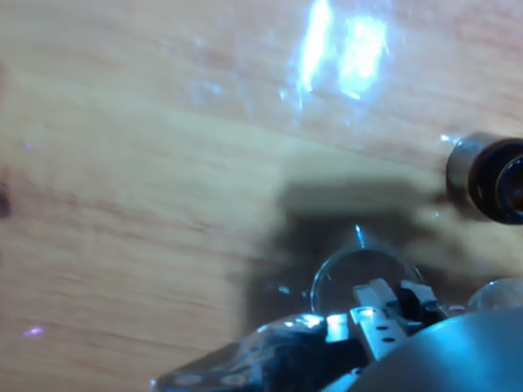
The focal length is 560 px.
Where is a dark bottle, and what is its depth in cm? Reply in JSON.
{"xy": [508, 181], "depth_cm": 32.9}
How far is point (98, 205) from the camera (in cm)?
44.3
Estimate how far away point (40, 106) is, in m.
0.435
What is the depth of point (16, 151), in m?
0.440
